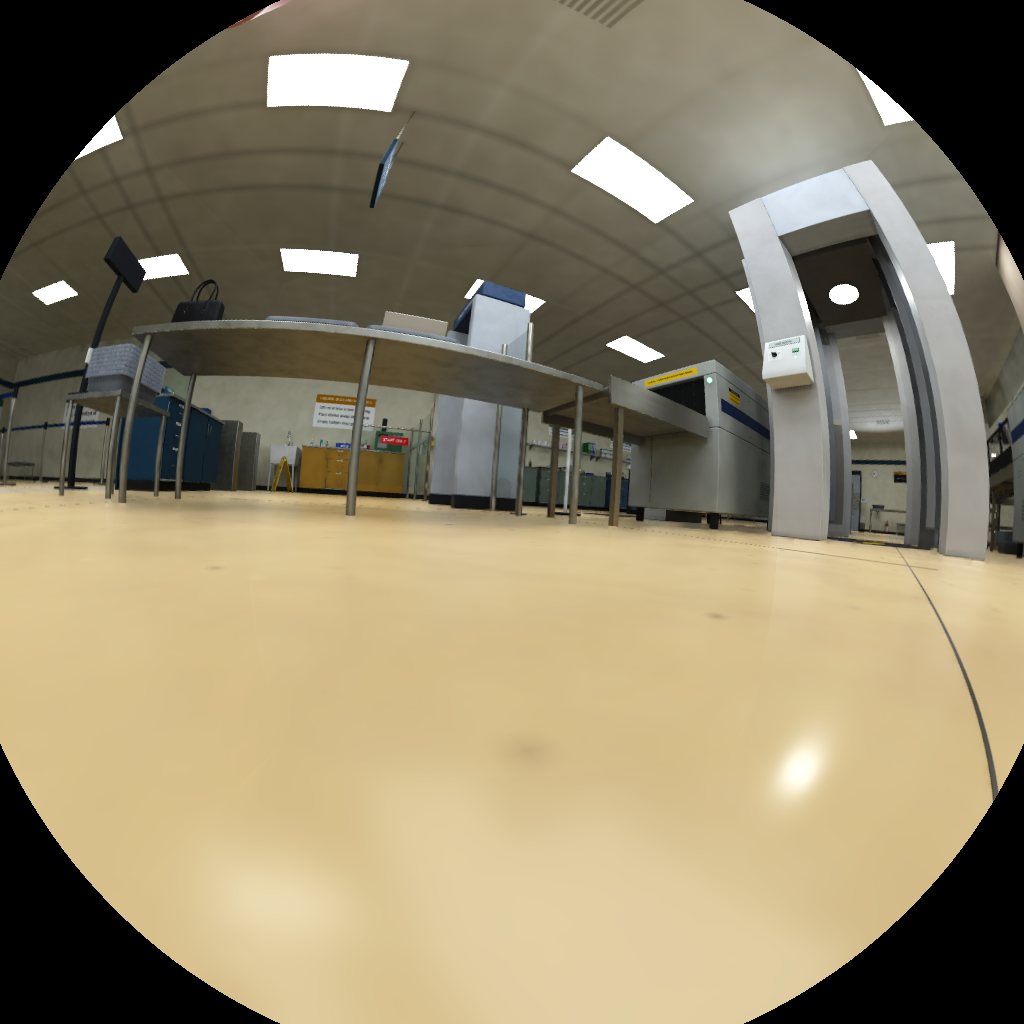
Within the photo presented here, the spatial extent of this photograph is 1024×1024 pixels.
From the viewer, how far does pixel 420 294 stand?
463.0 centimetres

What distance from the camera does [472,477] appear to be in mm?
2856

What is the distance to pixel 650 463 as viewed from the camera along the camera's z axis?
2.628 m

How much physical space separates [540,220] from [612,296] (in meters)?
1.918

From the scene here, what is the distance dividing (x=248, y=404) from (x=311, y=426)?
155.0 centimetres

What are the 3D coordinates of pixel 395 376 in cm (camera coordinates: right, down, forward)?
(-62.1, -72.2, 163.4)

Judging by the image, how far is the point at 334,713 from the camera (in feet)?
0.378

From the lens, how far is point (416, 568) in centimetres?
42.8

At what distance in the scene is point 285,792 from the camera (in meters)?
0.064

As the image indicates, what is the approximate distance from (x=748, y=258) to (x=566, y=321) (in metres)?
4.097

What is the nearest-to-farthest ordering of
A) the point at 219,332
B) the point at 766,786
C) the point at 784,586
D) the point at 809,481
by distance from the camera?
the point at 766,786, the point at 784,586, the point at 219,332, the point at 809,481

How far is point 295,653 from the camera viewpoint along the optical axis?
0.158 meters

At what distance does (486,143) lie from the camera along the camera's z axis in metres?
1.770

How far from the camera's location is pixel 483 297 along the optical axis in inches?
109.07

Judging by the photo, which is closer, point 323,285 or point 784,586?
point 784,586

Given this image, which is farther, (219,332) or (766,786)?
(219,332)

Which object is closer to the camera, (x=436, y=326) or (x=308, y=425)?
(x=436, y=326)

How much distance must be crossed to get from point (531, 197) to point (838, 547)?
4.063 meters

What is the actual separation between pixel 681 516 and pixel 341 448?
5.602m

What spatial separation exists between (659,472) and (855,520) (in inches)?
497.97

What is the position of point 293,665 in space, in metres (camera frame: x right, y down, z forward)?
(-0.119, 0.084, 0.145)

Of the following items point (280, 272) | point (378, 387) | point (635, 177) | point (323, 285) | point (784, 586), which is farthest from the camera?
point (378, 387)

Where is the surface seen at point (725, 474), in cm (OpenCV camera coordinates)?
(153.3, -26.9, 209.2)
